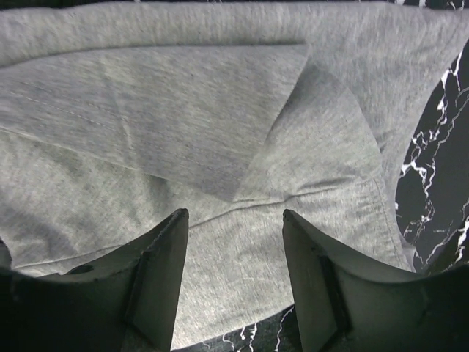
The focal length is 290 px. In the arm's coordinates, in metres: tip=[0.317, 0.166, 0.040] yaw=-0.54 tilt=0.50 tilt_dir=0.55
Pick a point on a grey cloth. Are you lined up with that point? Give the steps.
Grey cloth: at (235, 114)
Going straight down, the gripper lands at: (226, 199)
Offset right in the image ≈ 0.004 m
Offset up in the image ≈ 0.050 m
Image right, in the arm's axes = (cos(yaw), sin(yaw)) = (cos(-0.54), sin(-0.54)) = (0.858, -0.514)
Image up, in the arm's axes = (-sin(yaw), cos(yaw)) = (0.514, 0.858)
Move = offset right × image right + offset up × image up = 0.004 × (0.858, -0.514) + 0.050 × (0.514, 0.858) = (0.029, 0.041) m
Goal = tip + move = (0.317, 0.166) + (0.029, 0.041) = (0.346, 0.207) m
Length of the move = √(0.029² + 0.041²) = 0.050 m
Lined up (within 0.02 m)? 0.050 ≥ 0.02, so no
